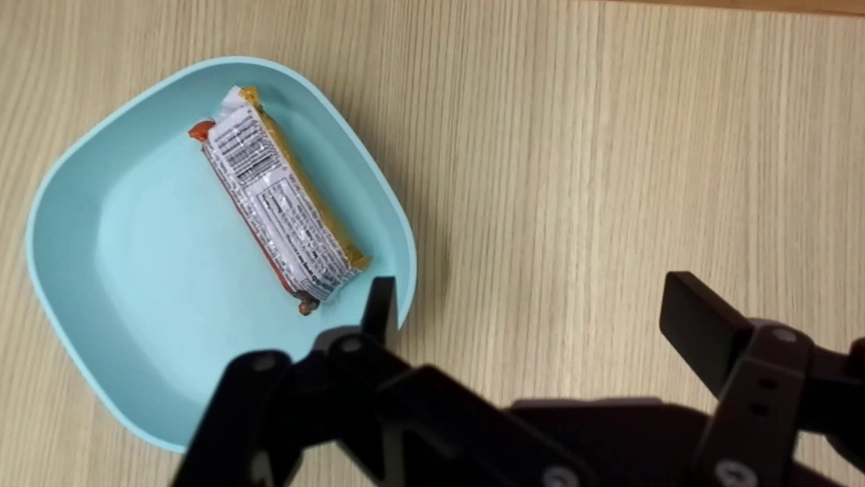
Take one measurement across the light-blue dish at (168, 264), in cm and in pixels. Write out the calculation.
Actual span ≈ 18.6 cm
Opposite edges: (57, 331), (370, 153)
Span in pixels = √((370 - 57)² + (331 - 153)²) = 360 px
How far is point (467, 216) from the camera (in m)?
0.283
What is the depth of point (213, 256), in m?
0.286
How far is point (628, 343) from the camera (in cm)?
27.5
